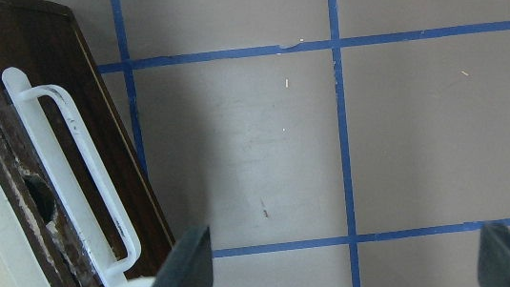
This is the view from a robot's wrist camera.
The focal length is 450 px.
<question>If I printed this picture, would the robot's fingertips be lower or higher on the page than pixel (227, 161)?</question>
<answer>Lower</answer>
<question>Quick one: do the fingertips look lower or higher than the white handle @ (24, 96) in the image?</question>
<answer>Lower</answer>
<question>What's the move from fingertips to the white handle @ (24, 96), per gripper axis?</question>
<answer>Left: 23.5 centimetres, then up: 2.3 centimetres, then forward: 18.2 centimetres</answer>
